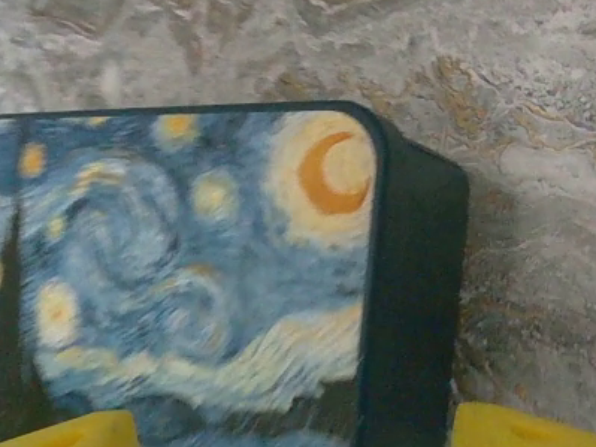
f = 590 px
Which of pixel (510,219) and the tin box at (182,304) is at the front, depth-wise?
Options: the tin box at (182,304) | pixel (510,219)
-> the tin box at (182,304)
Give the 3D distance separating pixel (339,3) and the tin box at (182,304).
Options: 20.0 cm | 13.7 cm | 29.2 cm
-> 13.7 cm
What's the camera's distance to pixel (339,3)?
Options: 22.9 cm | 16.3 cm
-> 22.9 cm
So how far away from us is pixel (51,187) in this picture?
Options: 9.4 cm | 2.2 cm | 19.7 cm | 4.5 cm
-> 19.7 cm
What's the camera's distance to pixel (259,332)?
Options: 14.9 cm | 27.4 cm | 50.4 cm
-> 14.9 cm
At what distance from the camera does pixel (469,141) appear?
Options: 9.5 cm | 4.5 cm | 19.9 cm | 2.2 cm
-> 19.9 cm
